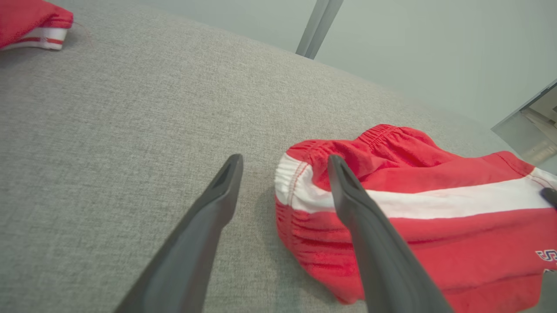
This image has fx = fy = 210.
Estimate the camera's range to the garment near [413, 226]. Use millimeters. That's 134 mm.
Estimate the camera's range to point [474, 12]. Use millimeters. That's 552 mm.
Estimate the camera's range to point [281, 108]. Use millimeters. That's 208 mm.
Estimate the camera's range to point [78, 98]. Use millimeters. That's 135 mm.
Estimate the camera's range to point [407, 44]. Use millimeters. That's 615 mm.
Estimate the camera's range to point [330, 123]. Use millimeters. That's 222 mm.
